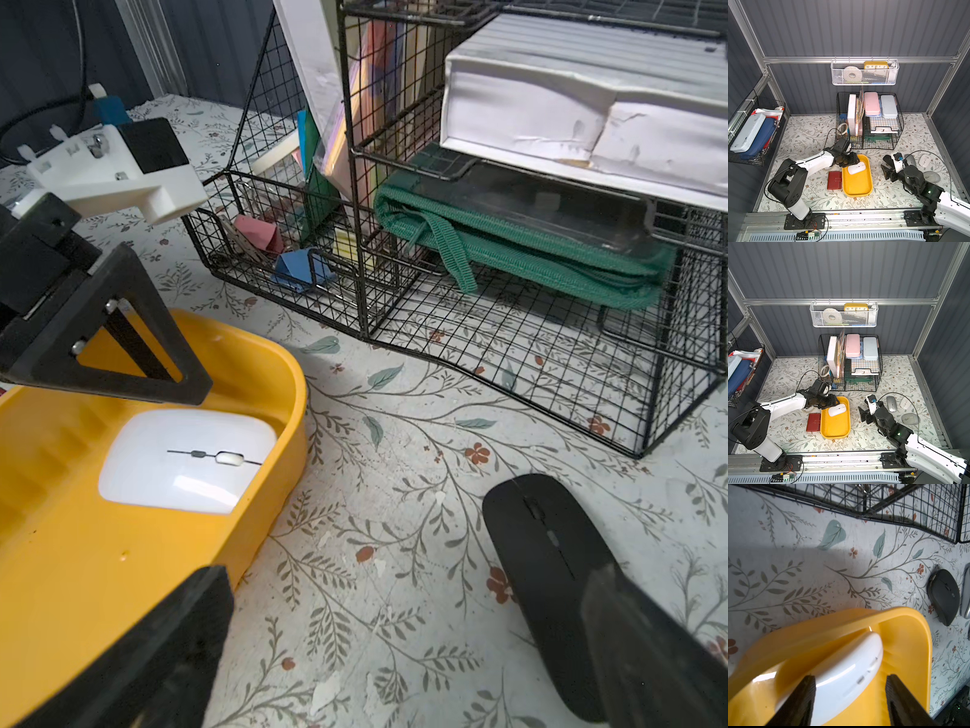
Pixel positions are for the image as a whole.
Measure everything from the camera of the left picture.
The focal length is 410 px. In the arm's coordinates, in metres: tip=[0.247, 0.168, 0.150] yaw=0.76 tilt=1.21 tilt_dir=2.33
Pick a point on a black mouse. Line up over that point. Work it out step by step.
Black mouse: pixel (533, 535)
Going straight down, the gripper lands at: (414, 678)
Gap right in the image: about 0.066 m
Gap up in the image: about 0.059 m
Image right, in the arm's axes = (cos(yaw), sin(yaw)) = (cos(0.76), sin(0.76)) = (0.725, 0.689)
Image up, in the arm's axes = (-sin(yaw), cos(yaw)) = (-0.689, 0.725)
Move = gap right * image right + gap up * image up = 0.066 * (0.725, 0.689) + 0.059 * (-0.689, 0.725) = (0.007, 0.088) m
Goal = tip + move = (0.247, 0.168) + (0.007, 0.088) = (0.254, 0.256) m
Length of the move = sqrt(0.007^2 + 0.088^2) = 0.088 m
Lined up already (within 0.02 m)? 0.088 >= 0.02, so no
